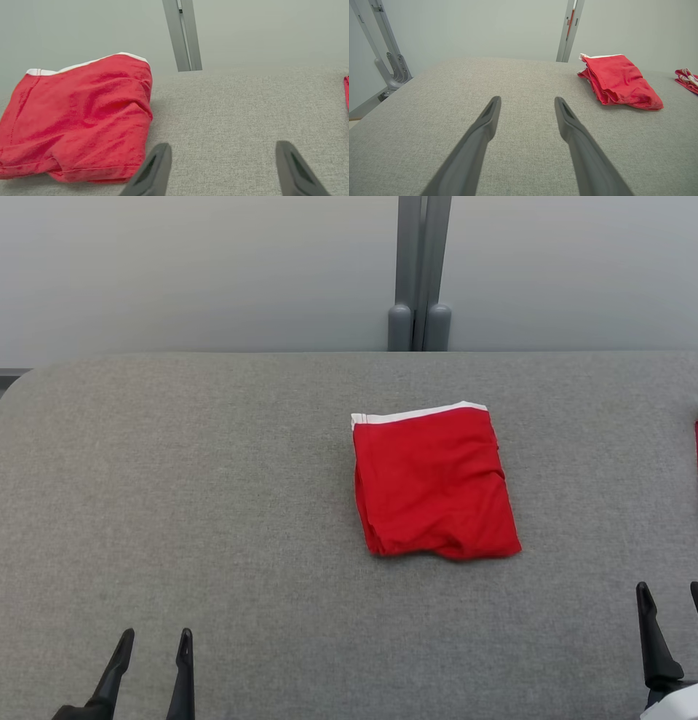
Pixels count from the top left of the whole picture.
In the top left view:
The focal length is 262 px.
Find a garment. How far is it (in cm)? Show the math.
Pixel: (81, 108)
Edges: (1, 118), (152, 118)
Apparent span = 152 - 1 = 151 px
True span ≈ 16.4 cm
Depth = focal length · true span / apparent span = 262 · 16.4 / 151 = 28.5 cm
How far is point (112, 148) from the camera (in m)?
0.240
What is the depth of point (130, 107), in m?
0.275
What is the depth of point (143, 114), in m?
0.279
